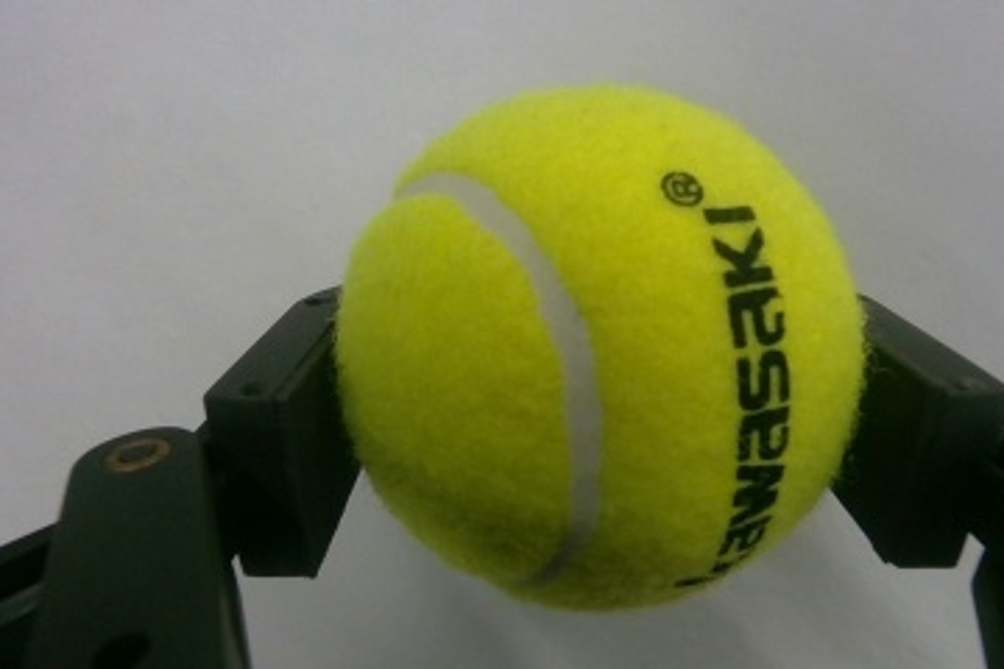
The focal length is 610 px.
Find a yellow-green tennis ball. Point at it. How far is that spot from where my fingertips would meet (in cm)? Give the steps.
Where the fingertips would meet: at (581, 380), depth ~ 11.2 cm
Yellow-green tennis ball: at (603, 341), depth ~ 6.0 cm
Ahead = object depth - fingertip depth = 6.0 - 11.2 = -5.2 cm
Right of the fingertips ~ -0.2 cm
Down from the fingertips ~ -0.8 cm
Distance = sqrt(ahead**2 + right**2 + down**2) = sqrt((-5.2)**2 + (-0.2)**2 + (-0.8)**2) = 5.3 cm
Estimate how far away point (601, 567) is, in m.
0.069
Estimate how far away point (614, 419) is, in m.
0.062
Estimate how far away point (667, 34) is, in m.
0.143
